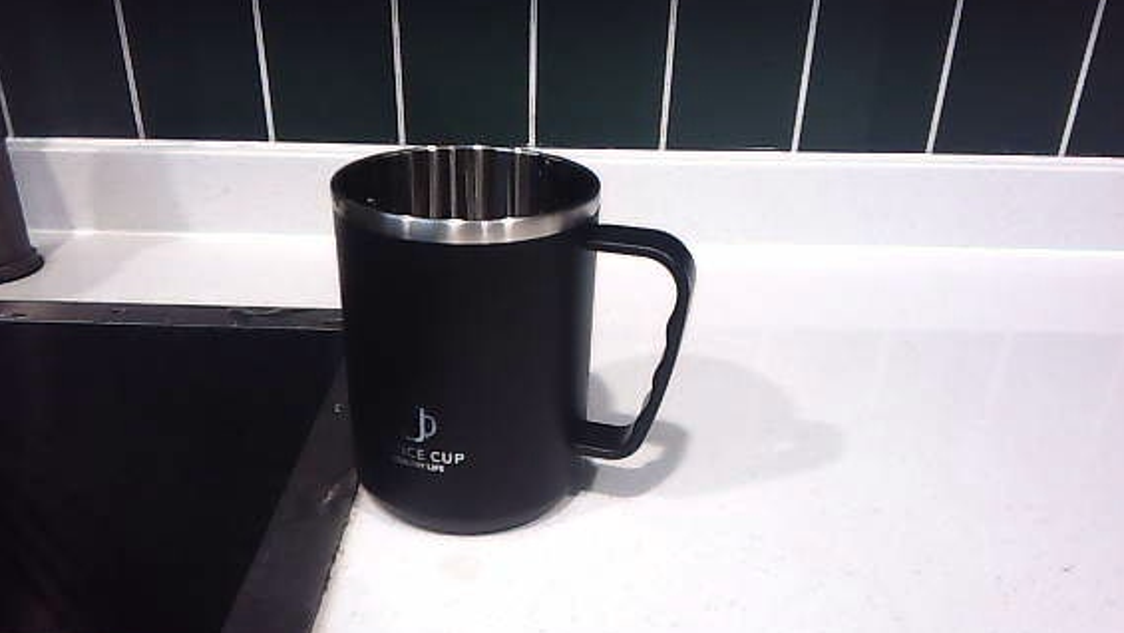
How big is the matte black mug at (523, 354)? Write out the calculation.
Real size: about 12.8 cm
Endpoints: (506, 147), (537, 518)
Size in pixels = sqrt((537 - 506)^2 + (518 - 147)^2) = 372 px
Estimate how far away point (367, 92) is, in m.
0.53
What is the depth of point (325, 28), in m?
0.51
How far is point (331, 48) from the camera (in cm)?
51.4
